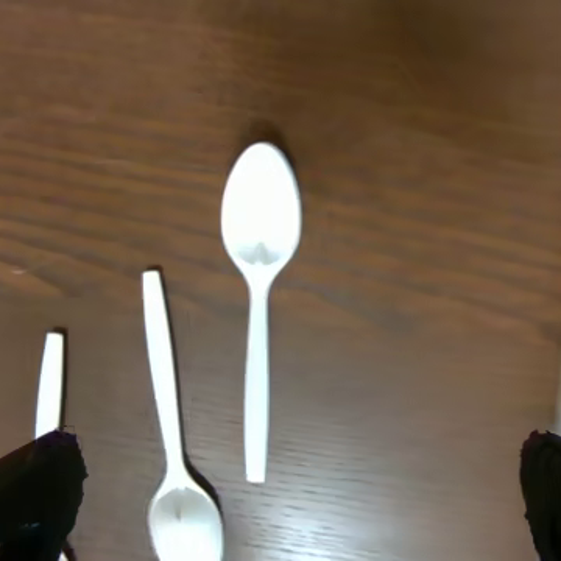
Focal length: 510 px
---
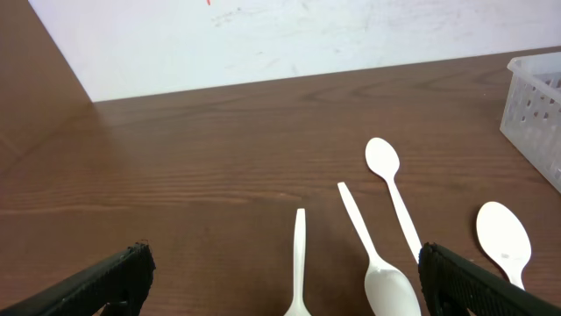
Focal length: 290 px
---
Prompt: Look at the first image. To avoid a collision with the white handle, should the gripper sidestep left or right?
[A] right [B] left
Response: A

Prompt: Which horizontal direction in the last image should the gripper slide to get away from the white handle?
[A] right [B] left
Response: B

